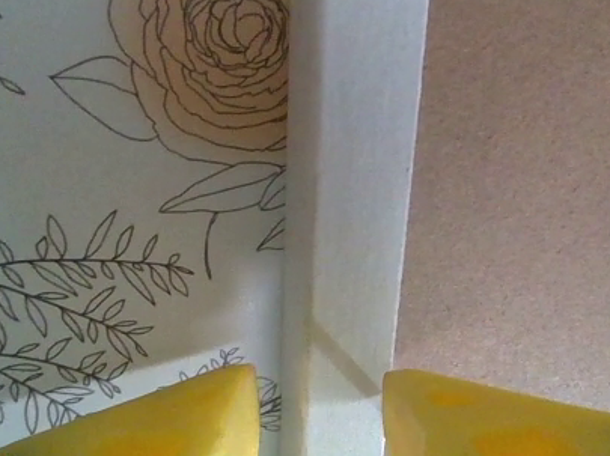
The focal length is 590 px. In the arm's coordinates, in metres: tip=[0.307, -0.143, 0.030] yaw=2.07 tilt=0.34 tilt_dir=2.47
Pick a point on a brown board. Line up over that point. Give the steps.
Brown board: pixel (603, 116)
Spot straight below the gripper: (347, 391)
Offset right in the picture ≈ 0.048 m
Offset up in the picture ≈ 0.040 m
Picture right, in the arm's axes = (cos(yaw), sin(yaw)) = (cos(2.07), sin(2.07)) = (-0.479, 0.878)
Picture up, in the arm's axes = (-sin(yaw), cos(yaw)) = (-0.878, -0.479)
Move = offset right · picture right + offset up · picture up = 0.048 · (-0.479, 0.878) + 0.040 · (-0.878, -0.479) = (-0.058, 0.023) m
New position = tip + move = (0.307, -0.143) + (-0.058, 0.023) = (0.249, -0.120) m
Length of the move = √((-0.058)² + 0.023²) = 0.062 m
Already lined up (within 0.02 m)? 0.062 ≥ 0.02, so no
